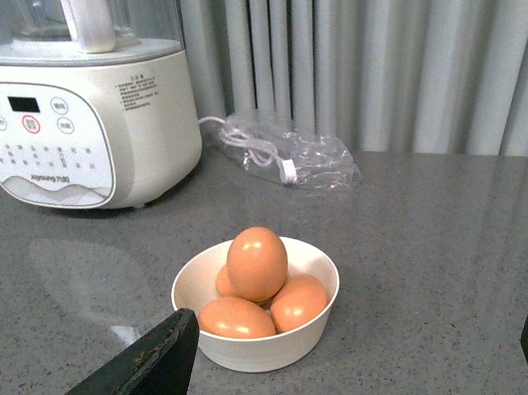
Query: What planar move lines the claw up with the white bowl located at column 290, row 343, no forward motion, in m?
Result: Adjust 0.027 m to the left and 0.118 m down.
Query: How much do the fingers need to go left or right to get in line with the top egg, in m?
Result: 0.051 m to the left, roughly.
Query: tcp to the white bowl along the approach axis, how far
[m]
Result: Approx. 0.108 m.
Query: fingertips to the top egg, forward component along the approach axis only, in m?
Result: It's 0.147 m.
